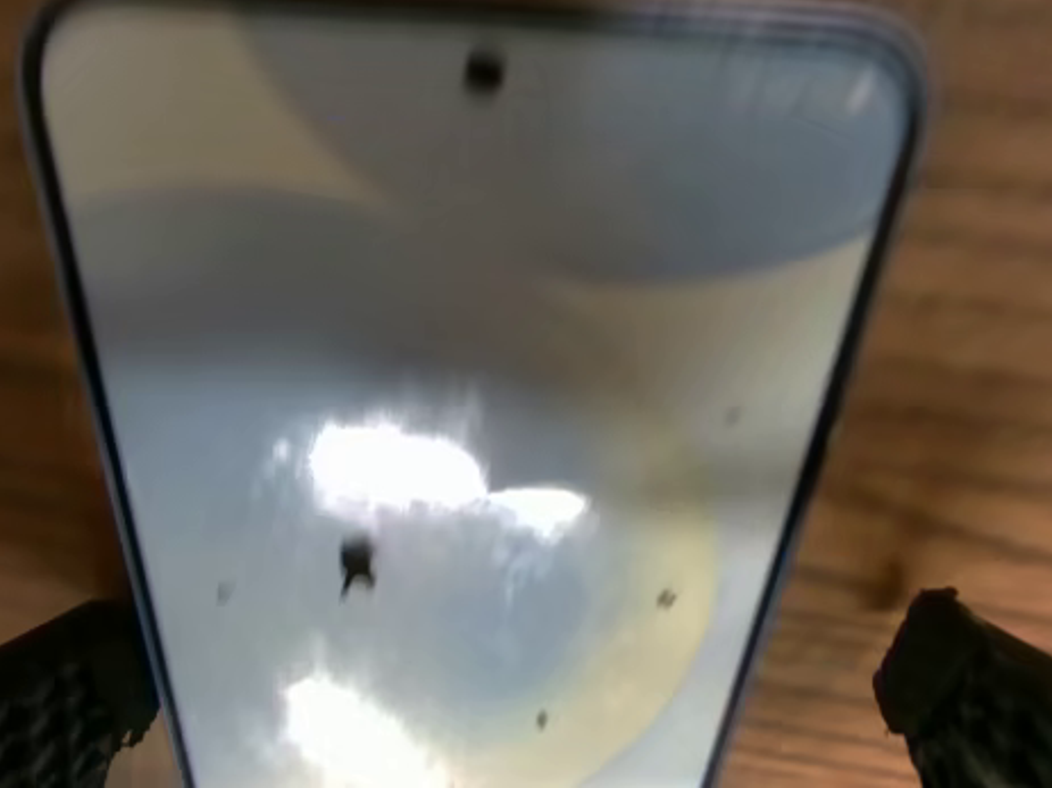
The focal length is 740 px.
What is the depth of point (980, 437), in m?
0.088
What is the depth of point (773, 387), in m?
0.081
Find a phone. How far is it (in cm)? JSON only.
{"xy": [473, 241], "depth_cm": 7.2}
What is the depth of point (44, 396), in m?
0.082
